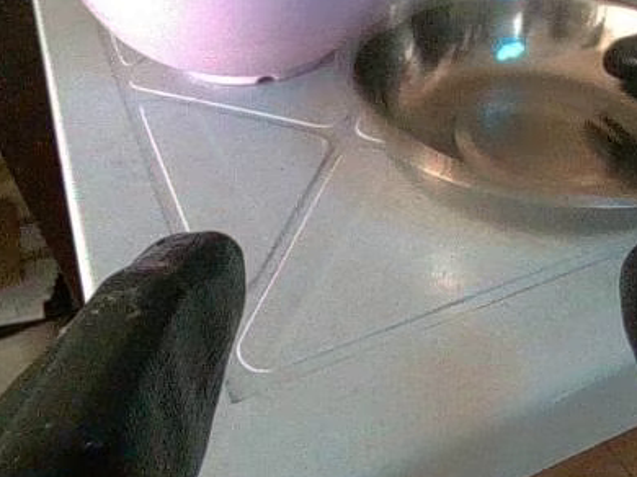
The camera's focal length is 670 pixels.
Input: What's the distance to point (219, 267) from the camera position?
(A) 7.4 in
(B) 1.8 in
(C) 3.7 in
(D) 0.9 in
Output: C
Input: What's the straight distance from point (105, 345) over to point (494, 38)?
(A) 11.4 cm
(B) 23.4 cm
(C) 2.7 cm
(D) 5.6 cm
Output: B
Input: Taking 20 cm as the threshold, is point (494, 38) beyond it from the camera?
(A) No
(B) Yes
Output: B
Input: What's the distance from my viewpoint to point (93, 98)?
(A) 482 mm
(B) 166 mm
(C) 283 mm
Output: C
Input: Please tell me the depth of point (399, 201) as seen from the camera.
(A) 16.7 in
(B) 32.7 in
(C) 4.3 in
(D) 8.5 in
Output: D
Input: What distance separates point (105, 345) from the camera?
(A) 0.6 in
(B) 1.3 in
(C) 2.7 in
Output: C
